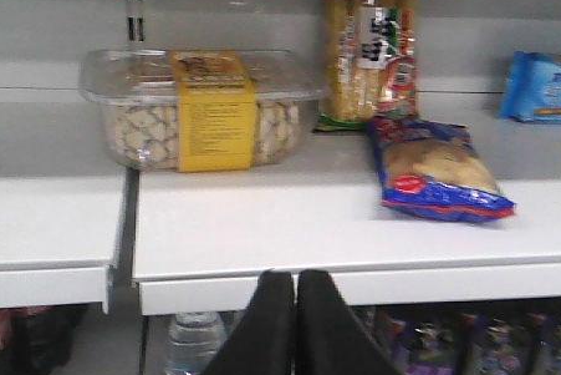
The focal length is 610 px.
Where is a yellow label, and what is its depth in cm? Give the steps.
Pixel: (213, 82)
Endpoints: (178, 112), (255, 105)
Span in pixels = √((255 − 178)² + (112 − 105)²) = 77 px
Actual span ≈ 6.9 cm
Distance = focal length × actual span ÷ span in pixels = 610 × 6.9 ÷ 77 = 54.7 cm
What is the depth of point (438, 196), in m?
0.522
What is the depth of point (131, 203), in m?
0.554
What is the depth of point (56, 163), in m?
0.600
